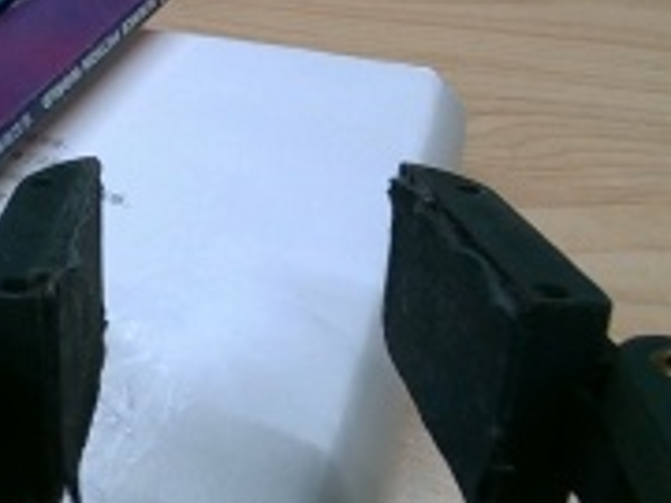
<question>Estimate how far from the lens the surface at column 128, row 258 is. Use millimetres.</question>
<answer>147 mm</answer>
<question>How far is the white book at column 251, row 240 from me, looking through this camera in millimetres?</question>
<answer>153 mm</answer>
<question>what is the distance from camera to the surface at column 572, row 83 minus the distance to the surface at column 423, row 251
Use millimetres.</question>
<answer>164 mm</answer>
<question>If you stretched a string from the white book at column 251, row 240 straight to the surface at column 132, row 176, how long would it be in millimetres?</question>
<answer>30 mm</answer>
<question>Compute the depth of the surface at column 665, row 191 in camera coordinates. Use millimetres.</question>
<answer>227 mm</answer>
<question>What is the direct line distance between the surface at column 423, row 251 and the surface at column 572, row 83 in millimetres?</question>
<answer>182 mm</answer>
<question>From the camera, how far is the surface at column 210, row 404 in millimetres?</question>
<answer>128 mm</answer>
